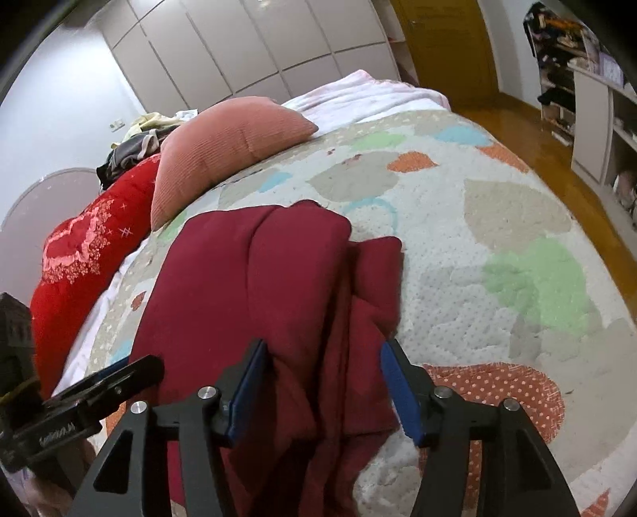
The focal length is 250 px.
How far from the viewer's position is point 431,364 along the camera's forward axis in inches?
5.08

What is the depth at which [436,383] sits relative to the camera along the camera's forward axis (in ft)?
0.396

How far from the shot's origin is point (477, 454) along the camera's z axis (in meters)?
0.084

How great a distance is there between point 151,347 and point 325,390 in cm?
13.0

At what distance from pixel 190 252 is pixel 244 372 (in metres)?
0.144

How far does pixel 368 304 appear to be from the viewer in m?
0.148

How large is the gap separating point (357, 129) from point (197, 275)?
42.2 centimetres

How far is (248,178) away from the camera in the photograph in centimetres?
42.1

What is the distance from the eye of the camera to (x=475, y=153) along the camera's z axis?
0.774 feet

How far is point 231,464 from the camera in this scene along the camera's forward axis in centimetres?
7.9

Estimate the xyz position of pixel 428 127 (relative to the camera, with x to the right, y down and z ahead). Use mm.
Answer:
(179, -254, 317)

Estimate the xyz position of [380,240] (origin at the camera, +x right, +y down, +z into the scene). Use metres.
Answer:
(0.045, -0.031, 0.179)

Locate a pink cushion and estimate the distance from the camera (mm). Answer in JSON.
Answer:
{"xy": [222, 139], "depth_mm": 408}

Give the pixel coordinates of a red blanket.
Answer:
(79,254)

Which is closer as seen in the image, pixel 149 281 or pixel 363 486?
pixel 363 486

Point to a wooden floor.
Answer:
(530, 132)

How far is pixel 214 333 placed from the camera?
136 mm

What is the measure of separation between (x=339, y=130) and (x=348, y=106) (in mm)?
237

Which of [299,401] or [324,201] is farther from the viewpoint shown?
[324,201]

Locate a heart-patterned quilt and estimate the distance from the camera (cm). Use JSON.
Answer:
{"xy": [516, 223], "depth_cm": 15.7}

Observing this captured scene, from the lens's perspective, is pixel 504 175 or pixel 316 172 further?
pixel 316 172
